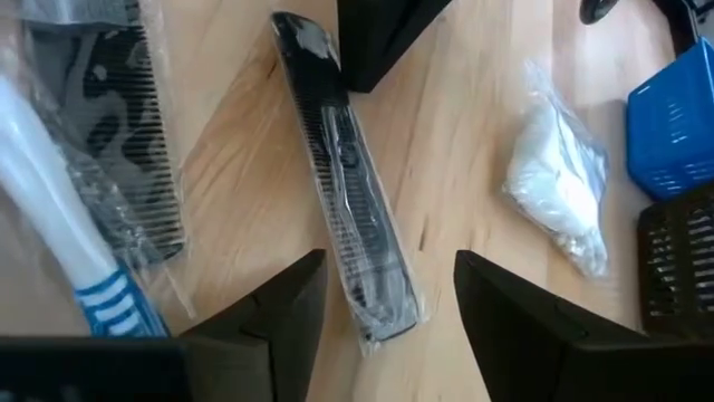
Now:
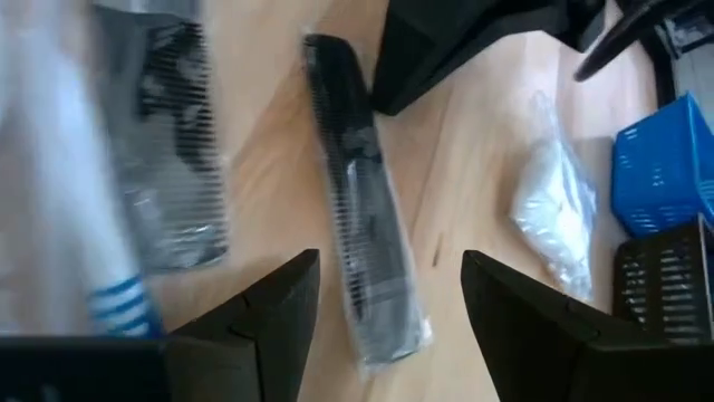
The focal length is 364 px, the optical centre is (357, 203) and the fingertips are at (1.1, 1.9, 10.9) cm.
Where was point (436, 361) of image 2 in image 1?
[432, 339]
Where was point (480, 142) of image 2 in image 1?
[465, 114]
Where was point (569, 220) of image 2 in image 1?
[572, 189]
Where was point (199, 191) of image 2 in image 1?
[150, 191]
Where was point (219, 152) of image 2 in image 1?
[169, 151]
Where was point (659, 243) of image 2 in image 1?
[685, 205]
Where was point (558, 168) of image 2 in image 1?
[554, 135]
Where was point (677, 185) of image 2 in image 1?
[701, 140]
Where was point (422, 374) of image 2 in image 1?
[420, 352]
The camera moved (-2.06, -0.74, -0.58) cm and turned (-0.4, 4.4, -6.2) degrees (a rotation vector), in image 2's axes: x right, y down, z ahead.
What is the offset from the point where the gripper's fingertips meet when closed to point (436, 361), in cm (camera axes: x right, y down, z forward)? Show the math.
Match in image 1: (432, 339)
Lens distortion: small
Corrected for the turn = (432, 339) rotated by (0.4, -4.4, 6.2) degrees = (388, 340)
Parallax in x = 388 - 436 = -48 px
Pixels from centre = 388 - 357 = 31 px
Depth = (focal length * move right - pixels from centre * move ahead) / parallax = (364 * (-2.06) - 31 * (-0.58)) / (-48) = (-749.84 - (-17.98)) / (-48) = -731.86 / (-48) = 15.2 cm
Right of the camera = (x - centre x) * depth / focal length = (436 - 357) * 15.2 / 364 = 3.3 cm
Down from the camera = (y - centre y) * depth / focal length = (361 - 203) * 15.2 / 364 = 6.6 cm
From the fingertips = (right, down, depth) - fingertips = (3.3, 6.6, 15.2) - (1.1, 1.9, 10.9) = (2.2, 4.7, 4.3) cm
Between the fingers? no
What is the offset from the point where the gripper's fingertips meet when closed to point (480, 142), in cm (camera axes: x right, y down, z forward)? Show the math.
Match in image 1: (465, 114)
Lens distortion: small
Corrected for the turn = (465, 114) rotated by (0.4, -4.4, 6.2) degrees = (444, 124)
Parallax in x = 444 - 480 = -36 px
Pixels from centre = 444 - 357 = 87 px
Depth = (focal length * move right - pixels from centre * move ahead) / parallax = (364 * (-2.06) - 87 * (-0.58)) / (-36) = (-749.84 - (-50.46)) / (-36) = -699.38 / (-36) = 19.4 cm
Right of the camera = (x - centre x) * depth / focal length = (480 - 357) * 19.4 / 364 = 6.6 cm
Down from the camera = (y - centre y) * depth / focal length = (142 - 203) * 19.4 / 364 = -3.3 cm
From the fingertips = (right, down, depth) - fingertips = (6.6, -3.3, 19.4) - (1.1, 1.9, 10.9) = (5.5, -5.2, 8.5) cm
Between the fingers? no
